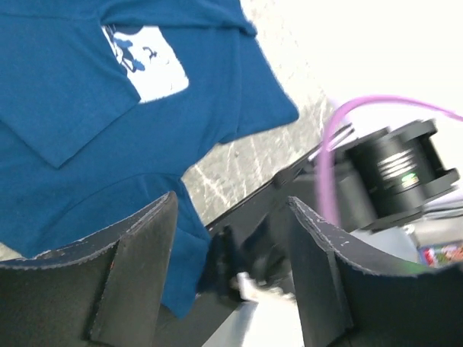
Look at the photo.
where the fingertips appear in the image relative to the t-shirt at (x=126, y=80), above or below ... below
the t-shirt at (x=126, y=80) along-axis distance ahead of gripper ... 11.2in
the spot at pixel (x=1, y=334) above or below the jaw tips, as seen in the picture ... below
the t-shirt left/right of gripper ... left
